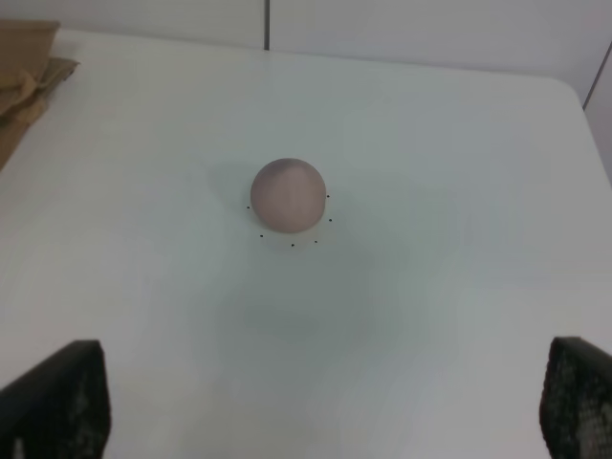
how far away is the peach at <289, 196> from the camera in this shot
19.0 in

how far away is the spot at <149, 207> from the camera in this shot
20.8 in

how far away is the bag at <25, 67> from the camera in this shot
24.2 in

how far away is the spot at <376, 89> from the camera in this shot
26.3 in

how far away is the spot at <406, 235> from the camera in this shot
20.5 in

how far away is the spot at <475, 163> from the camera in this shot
23.2 in

